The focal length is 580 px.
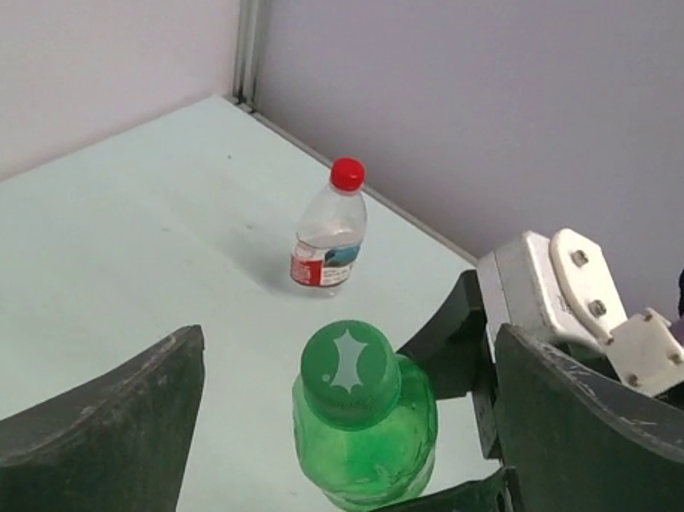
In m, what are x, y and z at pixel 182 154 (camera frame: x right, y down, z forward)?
(-0.212, -0.135, 0.783)

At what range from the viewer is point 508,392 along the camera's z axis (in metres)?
0.14

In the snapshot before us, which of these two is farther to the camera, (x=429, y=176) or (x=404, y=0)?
(x=429, y=176)

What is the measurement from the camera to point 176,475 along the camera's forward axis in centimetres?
13.0

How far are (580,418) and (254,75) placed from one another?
0.90m

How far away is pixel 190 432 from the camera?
140mm

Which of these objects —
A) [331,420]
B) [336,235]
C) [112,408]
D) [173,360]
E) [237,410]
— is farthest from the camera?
[336,235]

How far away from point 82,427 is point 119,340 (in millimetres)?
516

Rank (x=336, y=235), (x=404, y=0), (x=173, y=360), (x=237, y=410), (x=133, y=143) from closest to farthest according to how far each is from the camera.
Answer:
(x=173, y=360)
(x=237, y=410)
(x=336, y=235)
(x=404, y=0)
(x=133, y=143)

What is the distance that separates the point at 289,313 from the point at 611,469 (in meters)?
0.56

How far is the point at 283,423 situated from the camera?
0.54 metres

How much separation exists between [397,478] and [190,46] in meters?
0.74

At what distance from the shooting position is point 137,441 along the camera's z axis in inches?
4.21

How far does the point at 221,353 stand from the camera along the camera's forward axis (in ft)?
1.91

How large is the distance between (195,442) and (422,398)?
1.116 ft

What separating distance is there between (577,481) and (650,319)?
86 millimetres

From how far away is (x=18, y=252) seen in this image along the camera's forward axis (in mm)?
614

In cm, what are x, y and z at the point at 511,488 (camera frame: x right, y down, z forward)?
(6.1, 8.4, 20.6)

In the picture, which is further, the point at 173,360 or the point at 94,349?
the point at 94,349

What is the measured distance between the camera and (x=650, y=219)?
2.165ft

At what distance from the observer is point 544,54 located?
0.65 meters

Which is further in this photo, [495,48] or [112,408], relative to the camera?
[495,48]

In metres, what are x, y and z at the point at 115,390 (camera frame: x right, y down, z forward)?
(-0.040, 0.024, 0.103)
